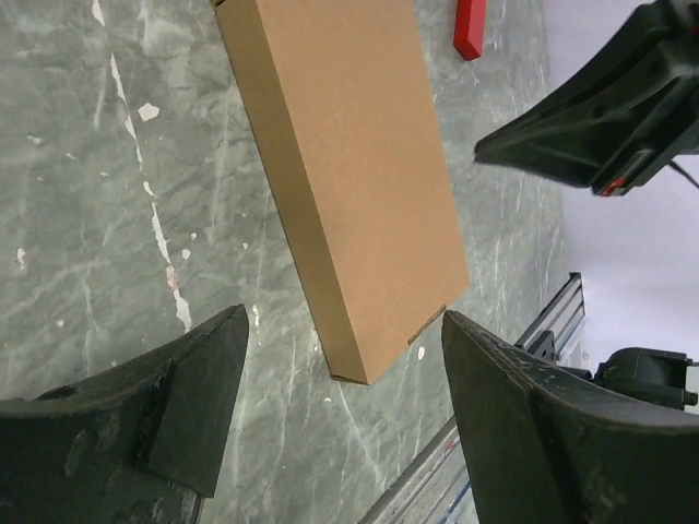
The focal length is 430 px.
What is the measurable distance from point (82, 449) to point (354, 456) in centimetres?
23.2

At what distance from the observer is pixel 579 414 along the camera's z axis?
65 mm

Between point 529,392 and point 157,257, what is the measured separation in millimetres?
151

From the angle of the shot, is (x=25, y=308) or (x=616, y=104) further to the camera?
(x=616, y=104)

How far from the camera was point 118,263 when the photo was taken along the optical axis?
165mm

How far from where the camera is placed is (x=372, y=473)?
282 millimetres

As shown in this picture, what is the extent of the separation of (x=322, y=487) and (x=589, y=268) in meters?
0.603

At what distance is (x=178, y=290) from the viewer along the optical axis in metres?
0.183

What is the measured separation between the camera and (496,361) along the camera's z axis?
0.097 metres

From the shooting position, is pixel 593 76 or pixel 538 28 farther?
pixel 538 28

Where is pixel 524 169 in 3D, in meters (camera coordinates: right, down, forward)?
(0.124, -0.067, 0.300)

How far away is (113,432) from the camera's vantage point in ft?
0.221

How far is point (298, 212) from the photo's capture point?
21.3 cm

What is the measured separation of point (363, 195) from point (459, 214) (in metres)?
0.176

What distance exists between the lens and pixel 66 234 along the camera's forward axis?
0.496ft

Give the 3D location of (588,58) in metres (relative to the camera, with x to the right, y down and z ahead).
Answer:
(0.338, -0.292, 0.596)

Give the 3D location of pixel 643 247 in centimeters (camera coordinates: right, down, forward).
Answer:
(43.4, -2.6, 62.2)

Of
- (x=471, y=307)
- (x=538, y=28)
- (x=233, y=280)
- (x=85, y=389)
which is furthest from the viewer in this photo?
(x=538, y=28)

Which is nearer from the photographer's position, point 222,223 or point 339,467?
point 222,223

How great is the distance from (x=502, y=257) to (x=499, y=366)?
38.2 centimetres

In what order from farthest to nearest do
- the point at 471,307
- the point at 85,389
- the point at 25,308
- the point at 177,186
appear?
the point at 471,307
the point at 177,186
the point at 25,308
the point at 85,389

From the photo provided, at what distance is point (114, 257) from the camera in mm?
163

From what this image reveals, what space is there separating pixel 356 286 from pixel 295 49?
0.116m
